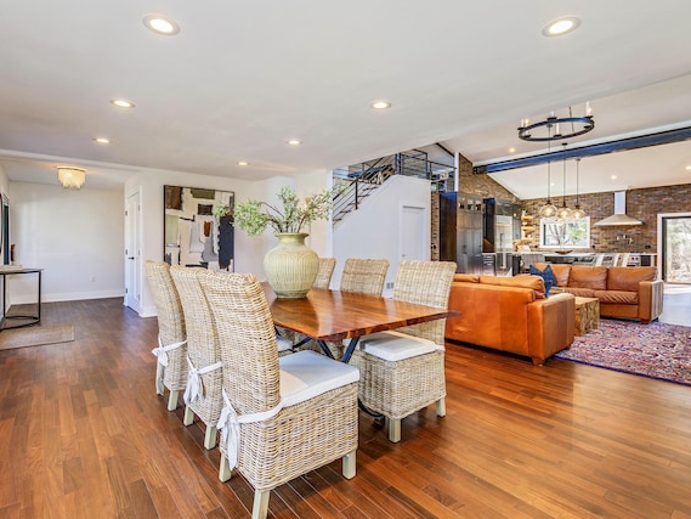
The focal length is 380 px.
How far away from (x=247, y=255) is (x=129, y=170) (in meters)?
2.32

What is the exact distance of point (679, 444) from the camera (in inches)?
85.6

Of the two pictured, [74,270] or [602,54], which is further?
[74,270]

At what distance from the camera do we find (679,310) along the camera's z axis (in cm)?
646

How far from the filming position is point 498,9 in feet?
6.22

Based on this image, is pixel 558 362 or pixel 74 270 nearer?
pixel 558 362

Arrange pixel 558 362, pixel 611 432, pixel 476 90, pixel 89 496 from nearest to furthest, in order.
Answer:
1. pixel 89 496
2. pixel 611 432
3. pixel 476 90
4. pixel 558 362

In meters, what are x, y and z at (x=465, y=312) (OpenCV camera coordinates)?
(1.30, 0.58, 4.11)

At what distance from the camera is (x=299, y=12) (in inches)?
75.5

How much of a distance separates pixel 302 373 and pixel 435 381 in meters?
1.02

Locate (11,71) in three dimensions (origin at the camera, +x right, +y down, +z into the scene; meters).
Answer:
(-2.26, -1.27, 2.56)

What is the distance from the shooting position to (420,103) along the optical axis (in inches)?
126

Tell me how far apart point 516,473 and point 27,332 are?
5.72 metres

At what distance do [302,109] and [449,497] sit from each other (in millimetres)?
3014

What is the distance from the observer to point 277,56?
7.77 ft

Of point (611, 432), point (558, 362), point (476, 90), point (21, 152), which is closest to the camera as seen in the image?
point (611, 432)

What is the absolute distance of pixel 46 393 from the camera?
2915 millimetres

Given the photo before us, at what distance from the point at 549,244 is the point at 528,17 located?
37.9 ft

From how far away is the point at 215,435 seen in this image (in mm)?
2187

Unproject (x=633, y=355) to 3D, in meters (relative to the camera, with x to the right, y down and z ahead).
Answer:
(2.87, 0.96, 3.82)

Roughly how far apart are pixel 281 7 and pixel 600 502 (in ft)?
8.97

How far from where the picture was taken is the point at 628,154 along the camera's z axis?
28.5 feet

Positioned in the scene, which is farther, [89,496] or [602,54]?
[602,54]
